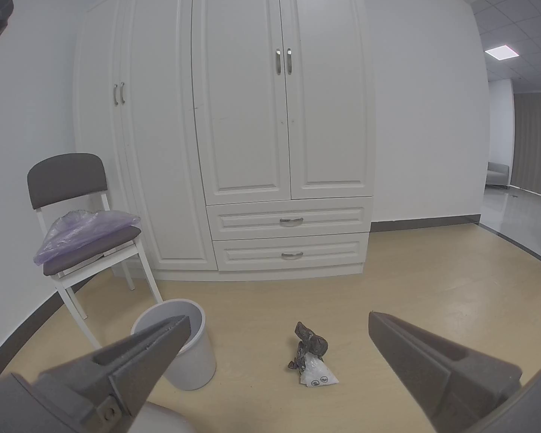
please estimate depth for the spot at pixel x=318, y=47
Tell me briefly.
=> Along the camera's viewing axis, the spot at pixel x=318, y=47 is 650 millimeters out.
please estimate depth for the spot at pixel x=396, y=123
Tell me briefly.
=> Along the camera's viewing axis, the spot at pixel x=396, y=123 is 1245 millimeters out.
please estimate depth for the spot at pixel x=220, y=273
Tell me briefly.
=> Along the camera's viewing axis, the spot at pixel x=220, y=273 is 1024 millimeters out.
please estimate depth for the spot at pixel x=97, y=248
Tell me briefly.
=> Along the camera's viewing axis, the spot at pixel x=97, y=248 is 518 millimeters out.
